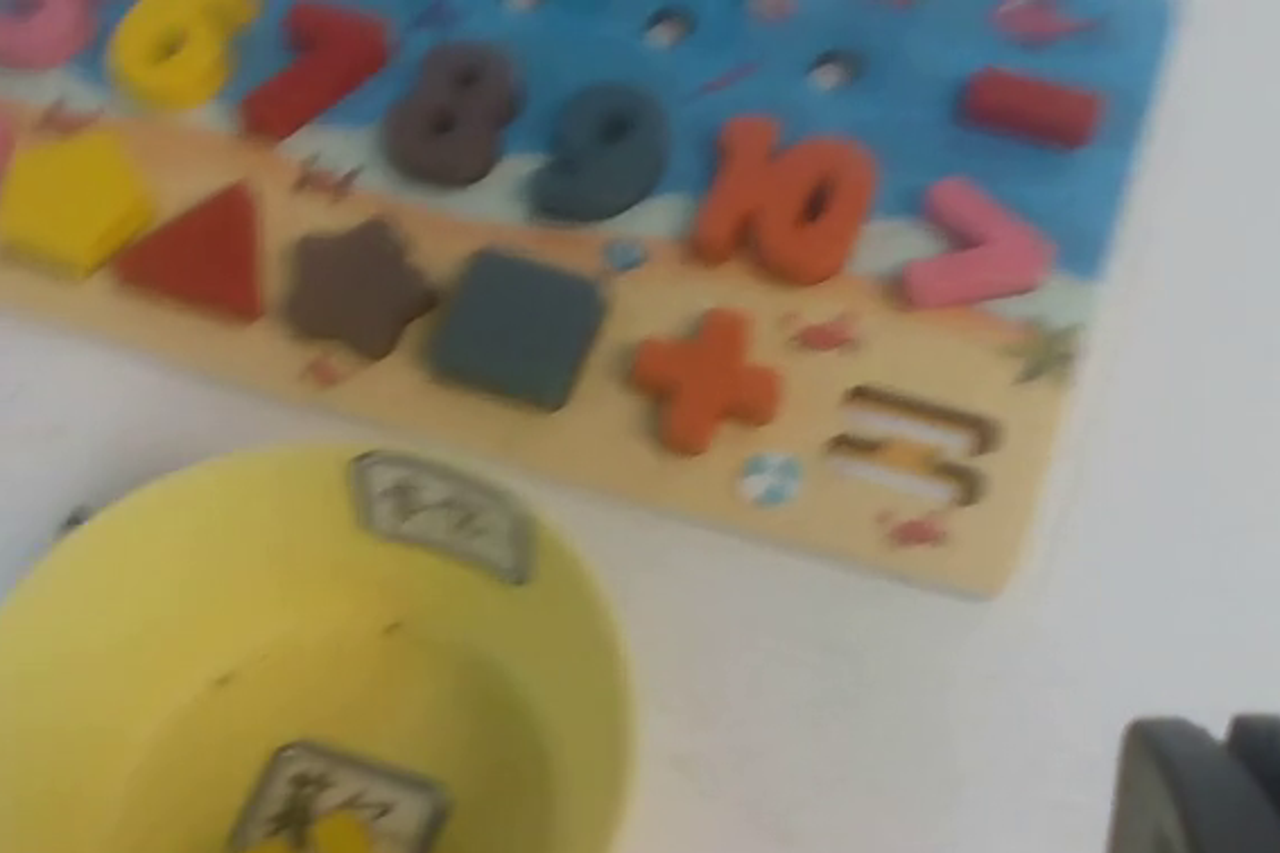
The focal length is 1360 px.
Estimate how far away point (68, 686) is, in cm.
25.2
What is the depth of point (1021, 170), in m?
0.337
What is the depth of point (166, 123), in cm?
33.9
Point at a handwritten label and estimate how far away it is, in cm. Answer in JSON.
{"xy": [424, 503], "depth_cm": 25.7}
